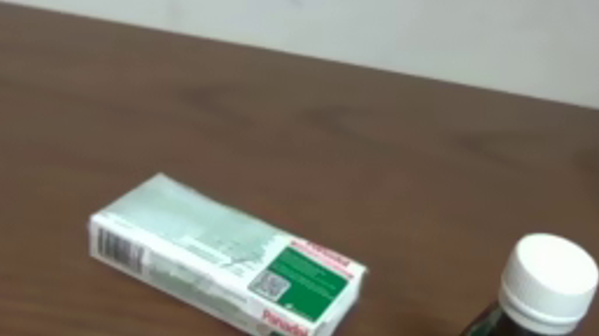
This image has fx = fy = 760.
Would the white cap at (548, 281) be right of centre in a horizontally flipped copy of this image?
(A) yes
(B) no
(B)

For a person standing where the camera is and facing the same way, which hand, right or left, is nearer to the white cap at (548, 281)?
(A) right
(B) left
(A)

